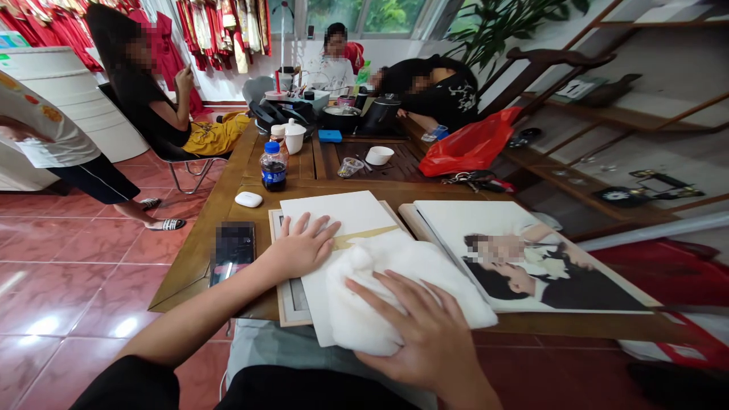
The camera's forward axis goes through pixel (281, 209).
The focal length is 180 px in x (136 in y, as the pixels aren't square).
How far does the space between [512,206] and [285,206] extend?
0.490 meters

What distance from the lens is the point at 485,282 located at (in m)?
0.277

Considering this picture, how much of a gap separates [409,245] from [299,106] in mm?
778

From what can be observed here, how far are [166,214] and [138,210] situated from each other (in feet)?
0.614

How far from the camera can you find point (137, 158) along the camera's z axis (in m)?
2.143

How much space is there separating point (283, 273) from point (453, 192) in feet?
1.844

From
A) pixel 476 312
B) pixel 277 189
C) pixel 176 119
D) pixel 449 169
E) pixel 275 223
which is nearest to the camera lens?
pixel 476 312

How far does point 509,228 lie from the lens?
0.352 m

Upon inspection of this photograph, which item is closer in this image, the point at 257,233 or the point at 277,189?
the point at 257,233

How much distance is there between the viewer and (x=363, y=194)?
0.389 metres

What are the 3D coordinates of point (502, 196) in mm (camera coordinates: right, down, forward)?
(626, -49, 515)

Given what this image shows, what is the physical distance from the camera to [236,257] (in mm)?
326

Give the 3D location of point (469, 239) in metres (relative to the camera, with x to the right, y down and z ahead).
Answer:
(0.345, 0.074, 0.334)

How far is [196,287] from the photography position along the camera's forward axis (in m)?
0.300

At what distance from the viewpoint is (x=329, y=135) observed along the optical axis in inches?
29.62

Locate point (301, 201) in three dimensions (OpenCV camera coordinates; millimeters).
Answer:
(42, -21, 375)

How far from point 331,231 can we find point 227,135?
42.07 inches

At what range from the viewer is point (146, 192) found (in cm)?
158.6

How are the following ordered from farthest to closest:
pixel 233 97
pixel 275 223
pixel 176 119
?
1. pixel 233 97
2. pixel 176 119
3. pixel 275 223

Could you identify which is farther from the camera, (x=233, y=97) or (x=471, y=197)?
(x=233, y=97)

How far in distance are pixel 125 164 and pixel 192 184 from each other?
3.491 feet

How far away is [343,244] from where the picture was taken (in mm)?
312
